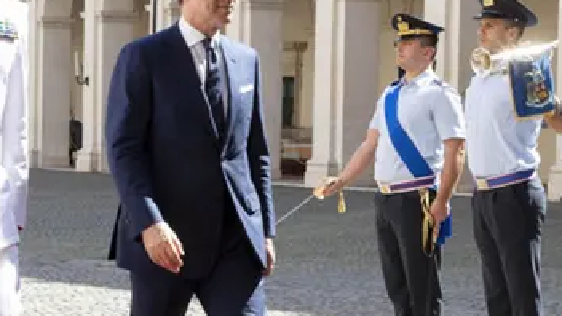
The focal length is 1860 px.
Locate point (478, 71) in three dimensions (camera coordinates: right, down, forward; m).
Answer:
(0.89, -0.39, 8.39)

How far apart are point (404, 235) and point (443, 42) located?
59.8 feet

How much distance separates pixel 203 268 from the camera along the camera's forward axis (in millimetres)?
5459

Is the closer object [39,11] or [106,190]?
[106,190]

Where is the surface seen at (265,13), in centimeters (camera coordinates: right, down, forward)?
(-25, -245, 3152)

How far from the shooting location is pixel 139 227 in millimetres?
5382

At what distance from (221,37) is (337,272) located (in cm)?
1003

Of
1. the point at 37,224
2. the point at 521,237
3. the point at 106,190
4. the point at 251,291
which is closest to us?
the point at 251,291

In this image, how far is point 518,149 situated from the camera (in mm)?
8186

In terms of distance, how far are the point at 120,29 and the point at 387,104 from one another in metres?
28.5

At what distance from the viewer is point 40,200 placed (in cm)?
2725

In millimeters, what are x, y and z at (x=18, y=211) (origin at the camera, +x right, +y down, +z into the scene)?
(-723, 148, 5179)

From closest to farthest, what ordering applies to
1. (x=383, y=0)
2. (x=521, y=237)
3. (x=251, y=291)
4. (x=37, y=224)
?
(x=251, y=291) < (x=521, y=237) < (x=37, y=224) < (x=383, y=0)

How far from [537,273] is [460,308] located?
4.31 metres

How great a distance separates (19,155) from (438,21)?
22.0m

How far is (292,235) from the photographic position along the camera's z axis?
66.5ft

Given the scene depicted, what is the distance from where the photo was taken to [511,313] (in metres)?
8.15

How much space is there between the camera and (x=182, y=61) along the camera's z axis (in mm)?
5527

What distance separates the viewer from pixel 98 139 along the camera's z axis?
3724cm

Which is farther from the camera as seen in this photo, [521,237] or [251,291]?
[521,237]

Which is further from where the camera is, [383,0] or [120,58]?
[383,0]

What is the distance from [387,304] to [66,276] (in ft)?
11.0

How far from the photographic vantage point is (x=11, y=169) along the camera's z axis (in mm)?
5185
